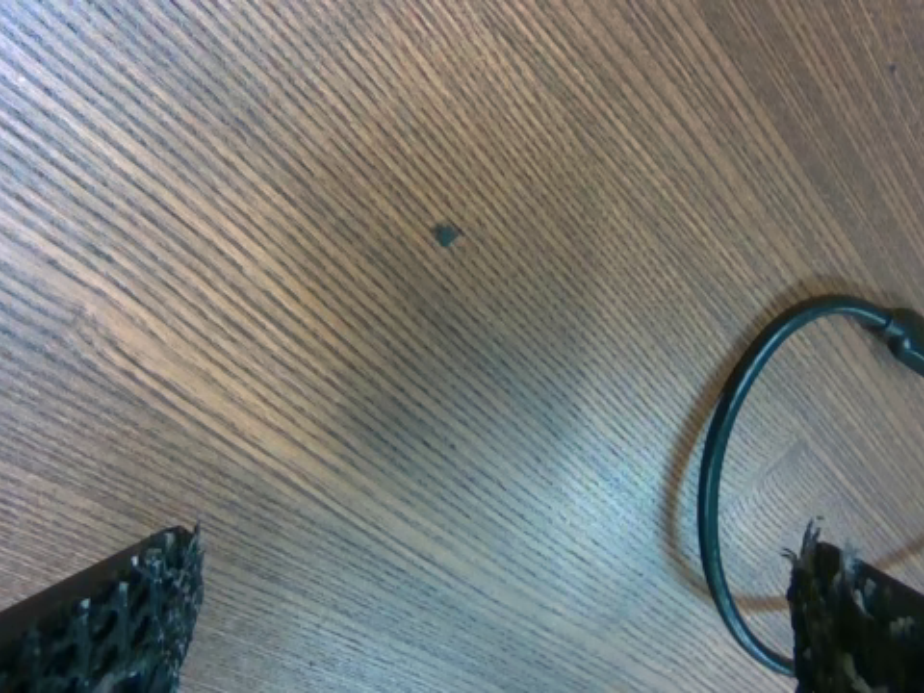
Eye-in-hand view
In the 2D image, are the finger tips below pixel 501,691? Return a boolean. false
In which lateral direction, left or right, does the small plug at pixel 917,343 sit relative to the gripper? right
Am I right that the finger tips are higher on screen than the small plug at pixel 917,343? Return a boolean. false
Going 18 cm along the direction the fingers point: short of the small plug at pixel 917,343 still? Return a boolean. false
